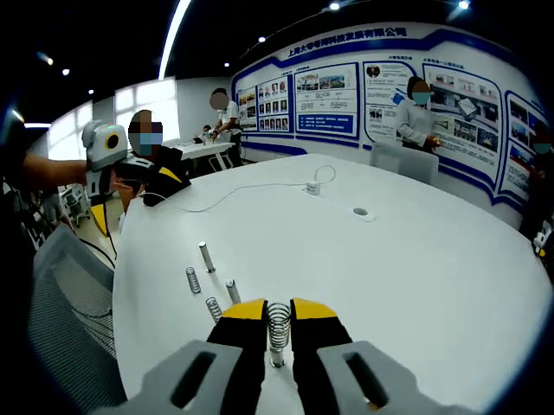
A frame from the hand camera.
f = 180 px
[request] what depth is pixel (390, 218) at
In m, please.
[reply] 0.4 meters
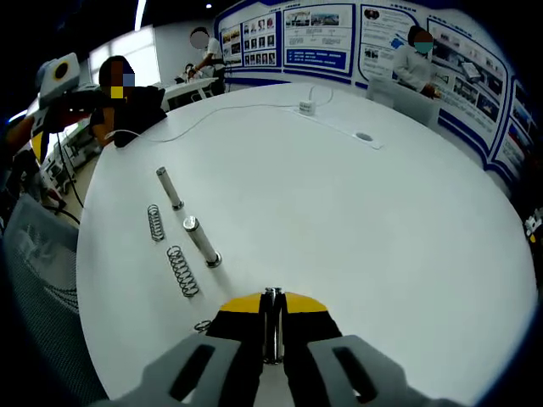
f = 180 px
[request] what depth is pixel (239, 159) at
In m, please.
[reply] 0.3 meters
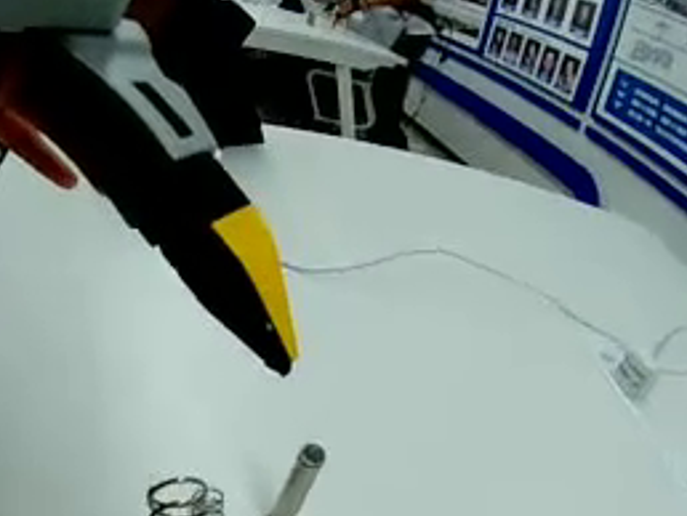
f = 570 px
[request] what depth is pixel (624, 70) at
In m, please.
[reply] 2.5 meters
